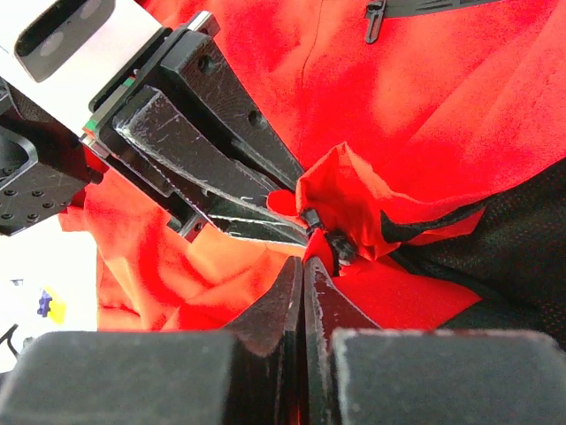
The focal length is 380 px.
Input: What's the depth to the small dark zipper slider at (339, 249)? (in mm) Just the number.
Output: 160
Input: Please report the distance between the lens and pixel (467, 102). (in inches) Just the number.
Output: 7.0
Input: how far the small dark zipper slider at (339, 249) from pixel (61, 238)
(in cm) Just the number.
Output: 57.8
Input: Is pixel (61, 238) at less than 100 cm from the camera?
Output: yes
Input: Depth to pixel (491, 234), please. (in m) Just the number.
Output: 0.196
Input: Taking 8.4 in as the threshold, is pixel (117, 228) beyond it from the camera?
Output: yes
